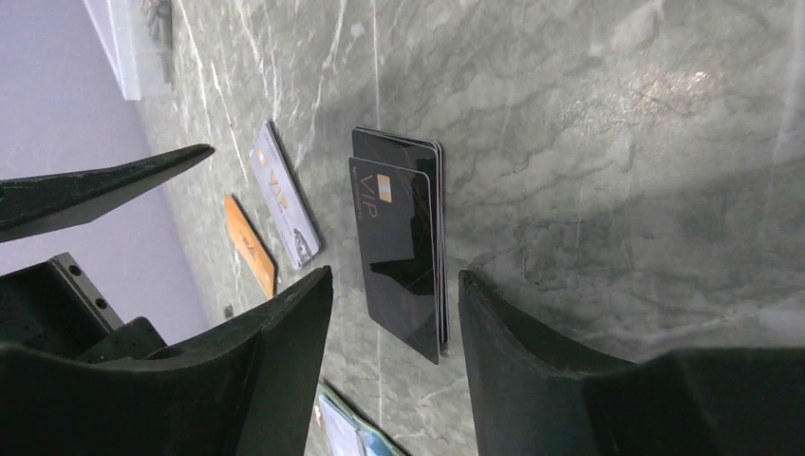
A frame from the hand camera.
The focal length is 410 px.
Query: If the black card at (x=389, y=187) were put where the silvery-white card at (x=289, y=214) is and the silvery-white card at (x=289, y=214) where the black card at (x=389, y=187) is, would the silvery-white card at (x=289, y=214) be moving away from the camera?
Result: No
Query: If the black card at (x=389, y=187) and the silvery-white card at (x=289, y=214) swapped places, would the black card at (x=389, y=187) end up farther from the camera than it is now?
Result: Yes
